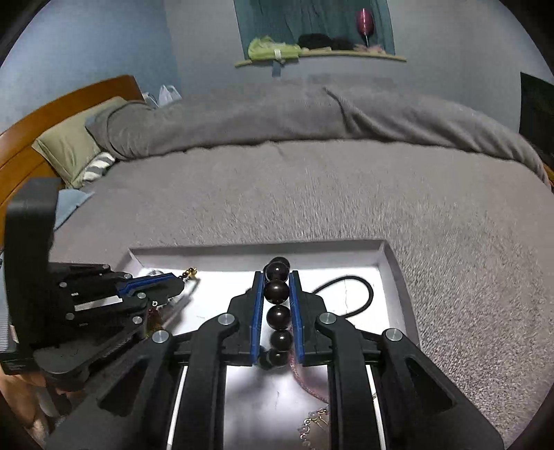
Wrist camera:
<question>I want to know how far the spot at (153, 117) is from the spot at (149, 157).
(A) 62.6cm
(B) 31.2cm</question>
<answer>(B) 31.2cm</answer>
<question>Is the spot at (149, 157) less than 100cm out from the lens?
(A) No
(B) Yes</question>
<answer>(B) Yes</answer>
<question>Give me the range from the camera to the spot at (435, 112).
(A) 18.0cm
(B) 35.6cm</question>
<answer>(B) 35.6cm</answer>
